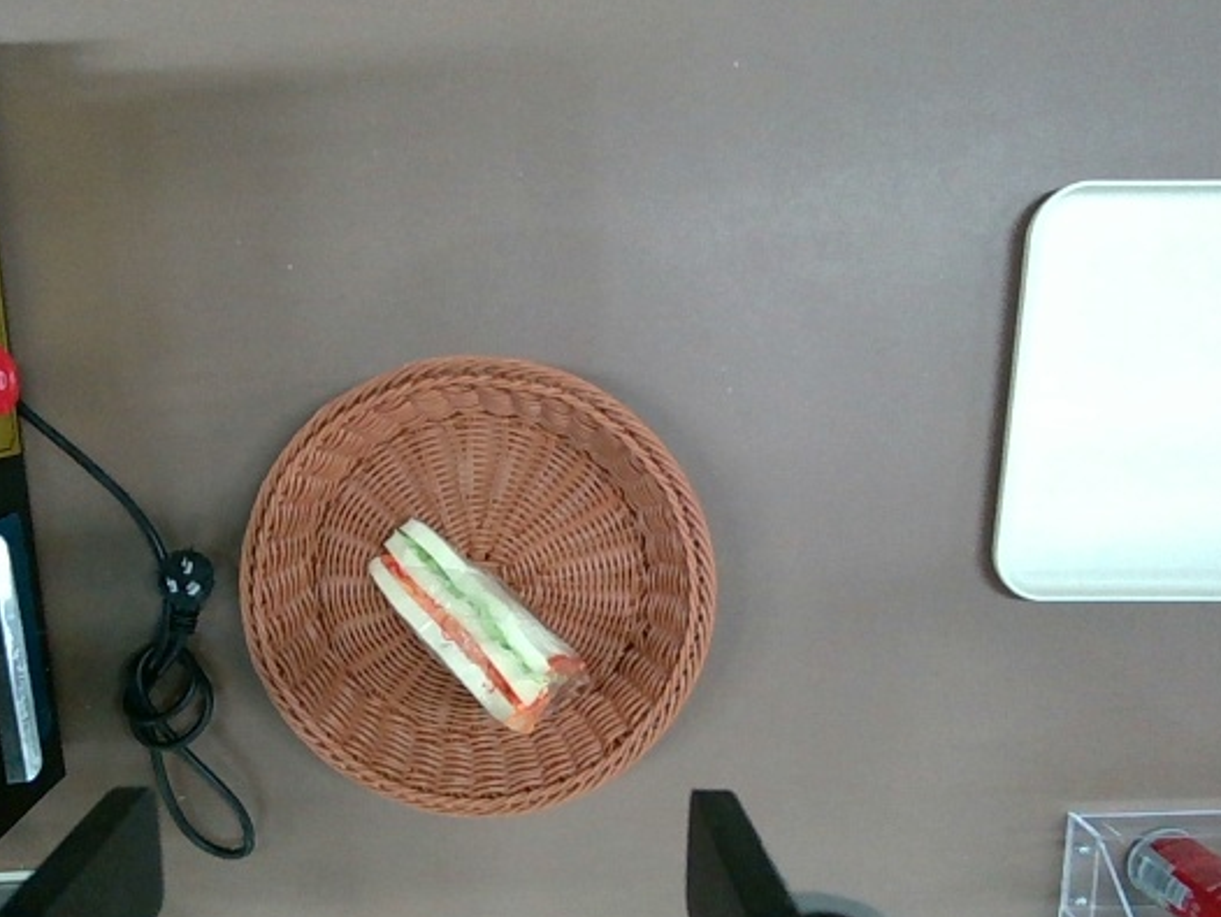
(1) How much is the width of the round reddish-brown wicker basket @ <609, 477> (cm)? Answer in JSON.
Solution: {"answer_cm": 29.1}
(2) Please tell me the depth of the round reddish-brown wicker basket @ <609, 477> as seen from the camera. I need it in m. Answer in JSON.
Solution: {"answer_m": 0.577}
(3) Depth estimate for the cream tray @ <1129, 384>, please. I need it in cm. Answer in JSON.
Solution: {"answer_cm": 57.2}
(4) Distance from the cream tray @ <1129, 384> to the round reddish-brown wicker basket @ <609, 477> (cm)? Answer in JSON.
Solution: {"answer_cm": 33.8}
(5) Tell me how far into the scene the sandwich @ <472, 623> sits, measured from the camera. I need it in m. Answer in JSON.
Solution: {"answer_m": 0.517}
